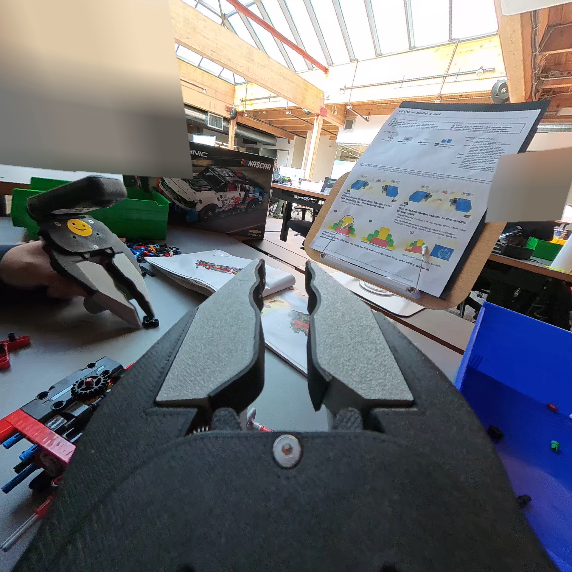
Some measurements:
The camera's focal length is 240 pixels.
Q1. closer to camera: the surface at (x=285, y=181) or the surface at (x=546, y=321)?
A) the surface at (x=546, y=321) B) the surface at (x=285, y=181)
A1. A

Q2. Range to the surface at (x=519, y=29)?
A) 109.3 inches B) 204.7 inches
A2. A

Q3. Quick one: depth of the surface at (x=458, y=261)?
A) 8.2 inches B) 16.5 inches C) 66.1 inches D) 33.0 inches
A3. B

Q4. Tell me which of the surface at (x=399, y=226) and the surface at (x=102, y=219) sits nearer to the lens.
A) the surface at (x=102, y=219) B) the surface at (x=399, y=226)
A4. B

